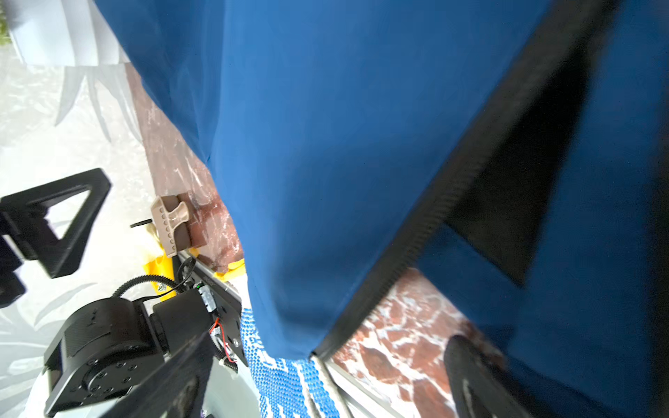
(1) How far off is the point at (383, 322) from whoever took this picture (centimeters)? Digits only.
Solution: 12.6
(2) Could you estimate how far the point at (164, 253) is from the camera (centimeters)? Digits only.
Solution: 43.7
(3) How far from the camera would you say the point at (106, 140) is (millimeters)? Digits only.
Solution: 461
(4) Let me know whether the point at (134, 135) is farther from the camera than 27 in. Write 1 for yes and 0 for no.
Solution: 0
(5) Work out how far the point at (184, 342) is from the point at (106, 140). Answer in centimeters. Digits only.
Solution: 42.6
